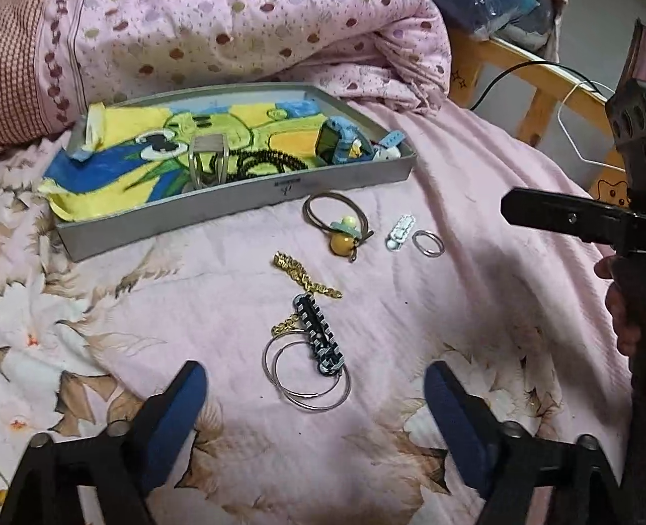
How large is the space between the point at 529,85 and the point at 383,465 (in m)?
0.672

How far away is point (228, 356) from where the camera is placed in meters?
0.153

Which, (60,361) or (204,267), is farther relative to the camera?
(204,267)

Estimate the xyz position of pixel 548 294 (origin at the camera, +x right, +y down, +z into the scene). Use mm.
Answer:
(213, 27, 235)

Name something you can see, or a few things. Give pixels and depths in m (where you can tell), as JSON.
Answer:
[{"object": "grey tray", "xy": [231, 200], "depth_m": 0.223}, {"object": "black-and-white clip", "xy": [319, 335], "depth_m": 0.173}, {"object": "white clip", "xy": [400, 233], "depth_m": 0.257}, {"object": "gold chain", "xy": [306, 277]}, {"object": "rolled pink dotted quilt", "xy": [231, 23], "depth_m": 0.295}, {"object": "brown hair tie", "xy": [336, 220]}]

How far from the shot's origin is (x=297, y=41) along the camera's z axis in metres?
0.363

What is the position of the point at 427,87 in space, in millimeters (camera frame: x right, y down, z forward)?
(190, -320, 475)

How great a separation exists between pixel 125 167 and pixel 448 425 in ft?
1.099

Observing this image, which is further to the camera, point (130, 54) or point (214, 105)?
point (214, 105)

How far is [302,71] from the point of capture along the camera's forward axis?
46.2 centimetres

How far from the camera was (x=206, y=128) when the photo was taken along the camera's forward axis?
0.337m

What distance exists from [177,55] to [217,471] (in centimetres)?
42.7

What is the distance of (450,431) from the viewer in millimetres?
81

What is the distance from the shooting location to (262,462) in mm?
115

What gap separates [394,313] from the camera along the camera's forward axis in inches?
7.77

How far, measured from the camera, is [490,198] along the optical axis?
327mm

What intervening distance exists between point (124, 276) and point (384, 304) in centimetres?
17.5

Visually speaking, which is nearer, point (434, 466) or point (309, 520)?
point (309, 520)
